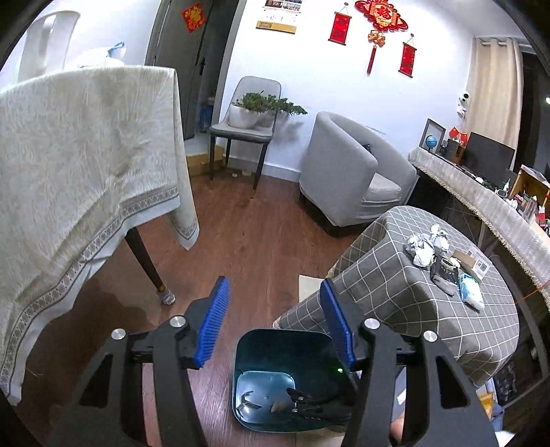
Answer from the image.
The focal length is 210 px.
I need the actual distance from the surface at [358, 83] to the surface at [408, 208], not the on-screen one. Roughly is fine. About 1411 mm.
dist the surface at [105, 177] to the surface at [262, 255]? Roughly is fine. About 831 mm.
distance from camera to the surface at [249, 391]? Roughly is fine. About 489 mm.
From where this photo was taken, how far away is the surface at [262, 255]? Roughly is fine. About 1008 mm.
Camera distance of the surface at [105, 177]? Roughly is fine. About 226 mm.
Estimate, in the real 3D scene, the distance from the surface at [249, 391] to the surface at [282, 150]. Roughly is fine. About 1689 mm.
depth from camera for the surface at [358, 83]
Roughly is fine. About 1310 mm.
Say how much deeper the surface at [199, 143] sits than the surface at [282, 150]. Roughly is fine. About 551 mm.
